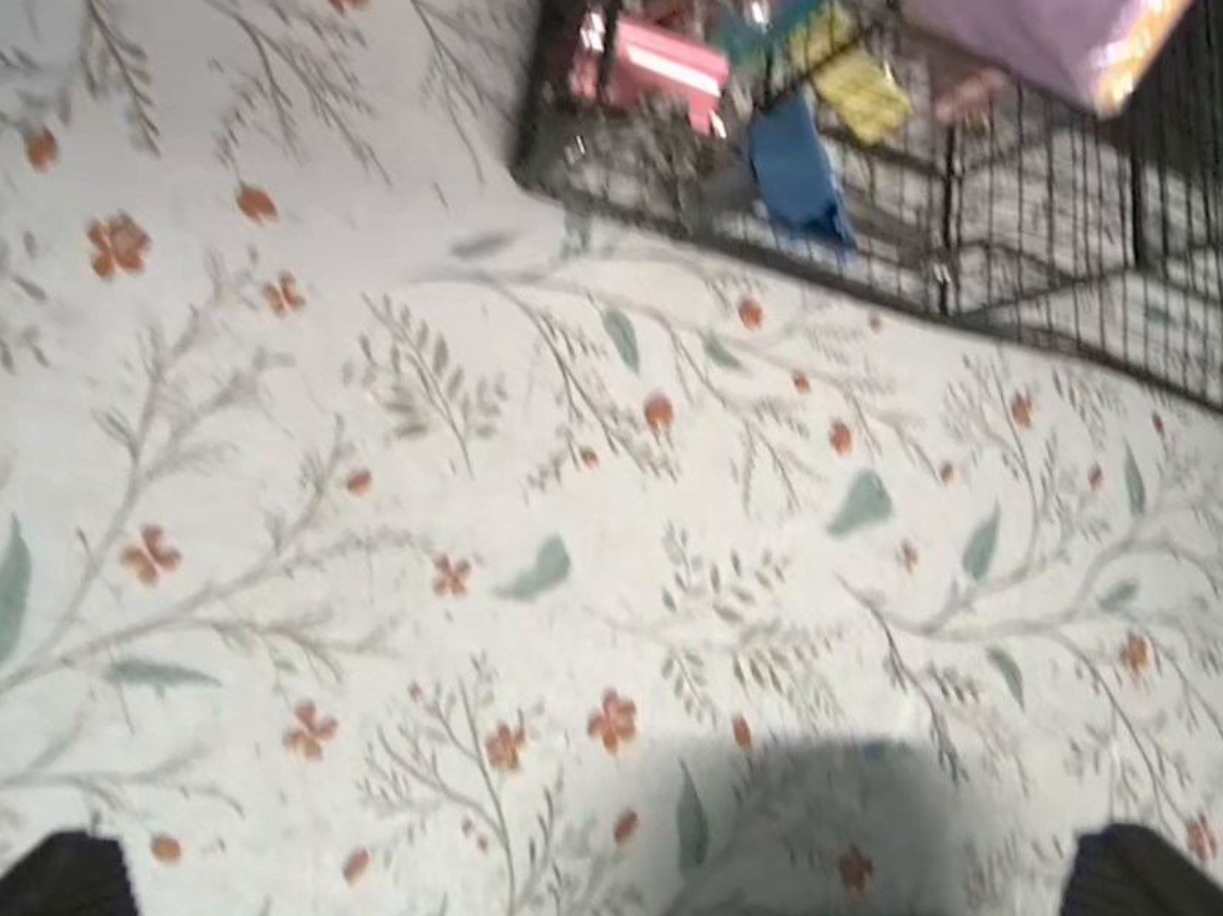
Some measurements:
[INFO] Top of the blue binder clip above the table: 3.8 centimeters
